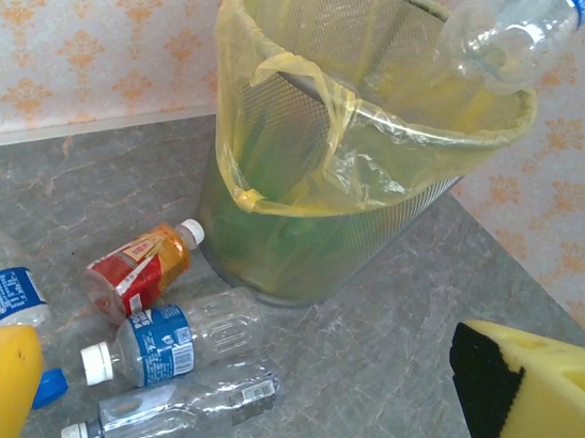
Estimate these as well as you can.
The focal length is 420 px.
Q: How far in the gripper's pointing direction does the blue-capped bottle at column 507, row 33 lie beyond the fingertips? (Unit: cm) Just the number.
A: 17.7
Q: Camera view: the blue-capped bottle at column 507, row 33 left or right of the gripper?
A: right
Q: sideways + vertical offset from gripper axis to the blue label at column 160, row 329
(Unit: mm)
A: left by 70, then down by 192
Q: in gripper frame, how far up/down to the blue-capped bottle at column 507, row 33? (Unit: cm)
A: up by 4.9
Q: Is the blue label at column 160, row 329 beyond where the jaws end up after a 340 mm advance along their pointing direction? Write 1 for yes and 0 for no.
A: 0
